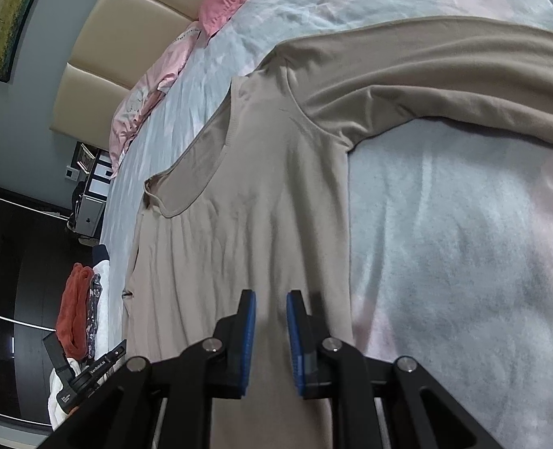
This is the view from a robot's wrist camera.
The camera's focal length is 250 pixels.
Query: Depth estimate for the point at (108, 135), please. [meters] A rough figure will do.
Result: That's 1.13 m.
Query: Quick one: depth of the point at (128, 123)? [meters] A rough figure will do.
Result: 0.85 m.
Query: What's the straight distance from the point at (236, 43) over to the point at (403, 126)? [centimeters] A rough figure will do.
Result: My estimate is 41 cm.
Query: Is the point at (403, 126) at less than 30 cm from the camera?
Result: yes
